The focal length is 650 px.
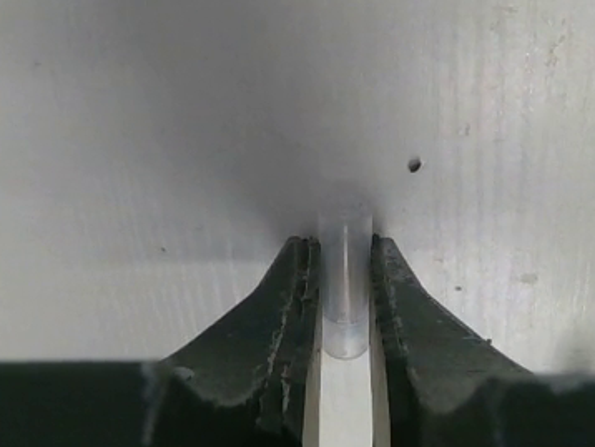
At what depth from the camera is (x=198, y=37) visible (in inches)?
4.98

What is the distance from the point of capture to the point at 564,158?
0.139 metres

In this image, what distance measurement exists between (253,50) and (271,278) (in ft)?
0.149

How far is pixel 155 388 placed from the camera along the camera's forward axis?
1.49 inches

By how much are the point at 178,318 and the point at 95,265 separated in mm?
24

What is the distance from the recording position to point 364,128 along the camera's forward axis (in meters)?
0.136

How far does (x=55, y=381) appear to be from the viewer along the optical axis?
0.116 feet

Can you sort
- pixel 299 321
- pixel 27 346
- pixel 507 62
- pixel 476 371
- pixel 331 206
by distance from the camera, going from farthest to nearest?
pixel 27 346
pixel 331 206
pixel 507 62
pixel 299 321
pixel 476 371

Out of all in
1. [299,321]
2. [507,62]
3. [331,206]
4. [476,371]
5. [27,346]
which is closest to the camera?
[476,371]

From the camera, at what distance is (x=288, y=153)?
140mm

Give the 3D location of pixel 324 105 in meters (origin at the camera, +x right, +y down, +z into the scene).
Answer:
(0.006, -0.025, 0.134)

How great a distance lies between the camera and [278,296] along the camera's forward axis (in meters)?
0.105

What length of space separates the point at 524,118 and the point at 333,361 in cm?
8.1

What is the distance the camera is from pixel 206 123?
137 mm

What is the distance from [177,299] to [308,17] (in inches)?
3.05

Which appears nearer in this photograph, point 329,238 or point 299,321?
point 299,321

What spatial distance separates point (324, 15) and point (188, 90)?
3.2cm

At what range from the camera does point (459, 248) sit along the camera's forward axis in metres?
0.153

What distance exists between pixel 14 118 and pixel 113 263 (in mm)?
40

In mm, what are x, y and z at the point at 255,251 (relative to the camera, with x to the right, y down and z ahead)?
(-10, 6, 155)

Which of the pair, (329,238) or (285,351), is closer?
(285,351)

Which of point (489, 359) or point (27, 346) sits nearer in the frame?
point (489, 359)

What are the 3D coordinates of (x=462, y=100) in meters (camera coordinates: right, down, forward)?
(0.034, -0.026, 0.132)
